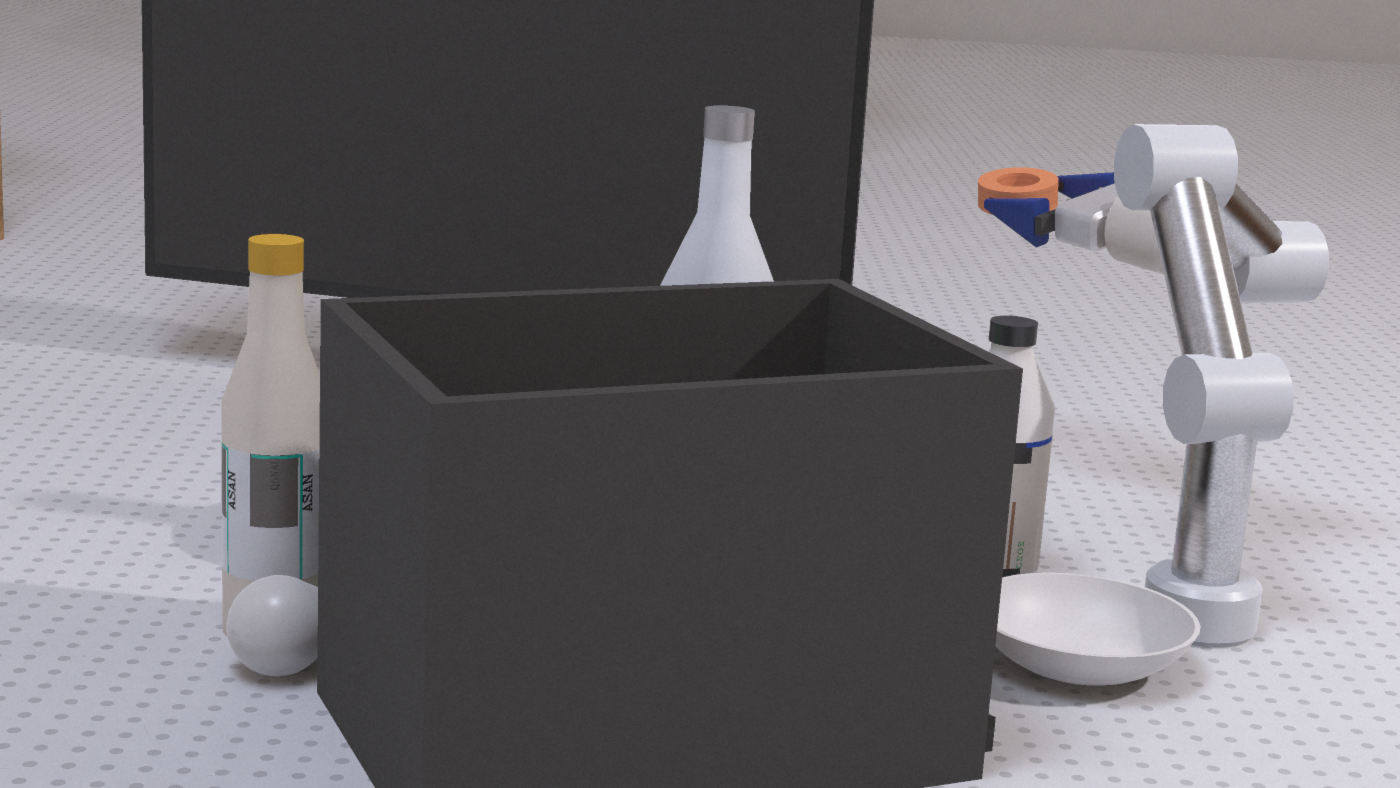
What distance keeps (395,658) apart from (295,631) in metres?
0.166

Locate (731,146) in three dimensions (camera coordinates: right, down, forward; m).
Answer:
(0.019, -0.148, 1.277)

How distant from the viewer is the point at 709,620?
1.015 meters

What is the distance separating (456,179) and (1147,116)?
2.220 metres

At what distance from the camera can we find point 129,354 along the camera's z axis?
71.30 inches

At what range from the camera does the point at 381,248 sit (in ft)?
5.612

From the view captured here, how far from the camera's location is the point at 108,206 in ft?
7.916

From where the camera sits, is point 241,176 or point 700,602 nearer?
point 700,602

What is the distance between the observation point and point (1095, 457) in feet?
5.505

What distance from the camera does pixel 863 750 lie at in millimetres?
1071

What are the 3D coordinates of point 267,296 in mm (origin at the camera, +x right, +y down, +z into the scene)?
(-239, -54, 1180)

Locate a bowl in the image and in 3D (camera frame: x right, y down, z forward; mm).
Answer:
[1090, 628], at (237, 143, 1300)

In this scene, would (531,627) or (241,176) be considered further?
(241,176)

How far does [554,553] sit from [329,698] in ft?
0.750

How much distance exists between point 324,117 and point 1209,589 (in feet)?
2.620

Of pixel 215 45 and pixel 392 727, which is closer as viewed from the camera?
pixel 392 727

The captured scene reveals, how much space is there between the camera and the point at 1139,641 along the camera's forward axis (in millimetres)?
1281

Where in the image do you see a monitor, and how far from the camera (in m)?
(492, 137), 1.667 m

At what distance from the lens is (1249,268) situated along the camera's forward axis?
1380 mm
